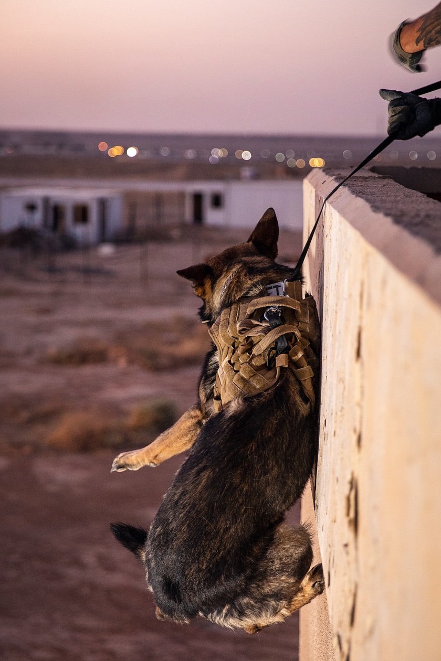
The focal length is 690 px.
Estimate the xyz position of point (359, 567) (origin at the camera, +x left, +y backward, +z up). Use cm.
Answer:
(-33, -164, -56)

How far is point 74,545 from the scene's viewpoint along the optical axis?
12.2 meters

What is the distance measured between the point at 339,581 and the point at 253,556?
886 mm

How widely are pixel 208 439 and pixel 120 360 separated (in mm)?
19934

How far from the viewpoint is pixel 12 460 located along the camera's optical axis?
50.7 feet

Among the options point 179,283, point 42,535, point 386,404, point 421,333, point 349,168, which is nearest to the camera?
point 421,333

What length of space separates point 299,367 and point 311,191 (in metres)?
1.47

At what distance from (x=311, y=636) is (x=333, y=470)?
1976mm

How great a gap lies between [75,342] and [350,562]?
914 inches

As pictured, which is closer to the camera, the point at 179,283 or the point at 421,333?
the point at 421,333

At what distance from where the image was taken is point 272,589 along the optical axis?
2900 millimetres

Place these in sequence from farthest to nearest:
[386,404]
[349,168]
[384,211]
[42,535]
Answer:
[42,535] → [349,168] → [384,211] → [386,404]

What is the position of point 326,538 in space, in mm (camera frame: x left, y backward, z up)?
(-372, -2420, -727)

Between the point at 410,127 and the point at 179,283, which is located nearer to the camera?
the point at 410,127

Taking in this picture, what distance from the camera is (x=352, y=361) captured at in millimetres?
1799

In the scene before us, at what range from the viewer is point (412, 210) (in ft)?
5.82

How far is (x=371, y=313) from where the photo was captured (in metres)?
1.48

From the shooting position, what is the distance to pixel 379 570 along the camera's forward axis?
1.40 metres

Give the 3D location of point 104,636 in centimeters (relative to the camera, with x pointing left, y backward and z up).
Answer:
(167, -998, -440)

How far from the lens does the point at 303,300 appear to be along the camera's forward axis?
3001 millimetres

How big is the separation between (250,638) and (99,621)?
2.25 meters

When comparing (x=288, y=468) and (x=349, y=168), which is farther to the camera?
(x=349, y=168)

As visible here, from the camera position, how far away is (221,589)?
2.84m
